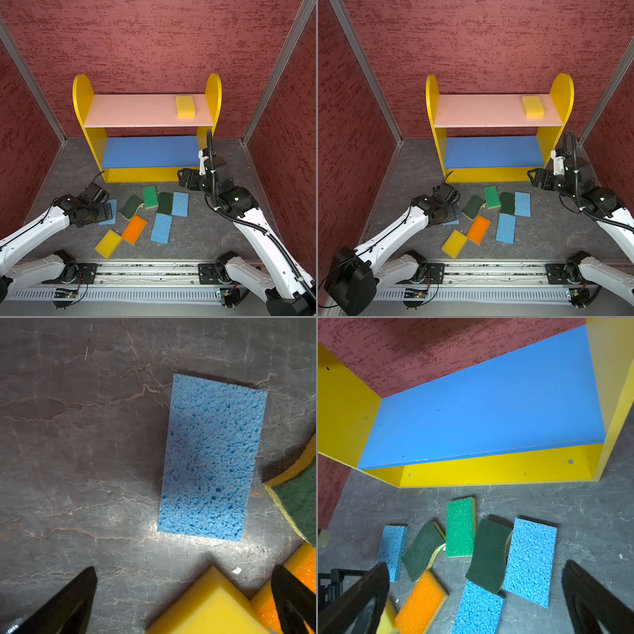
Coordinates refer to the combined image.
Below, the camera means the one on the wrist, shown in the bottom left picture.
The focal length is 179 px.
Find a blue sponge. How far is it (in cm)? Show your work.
Location: (212, 457)
Opposite edges: (166, 452), (254, 464)
Span in the image = √((254 − 166)² + (464 − 452)²) = 89 px
Real span ≈ 7.4 cm
Depth = focal length × real span / span in the image = 179 × 7.4 / 89 = 14.9 cm
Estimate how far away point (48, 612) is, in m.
0.066
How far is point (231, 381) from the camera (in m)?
0.151
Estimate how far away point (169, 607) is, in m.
0.181
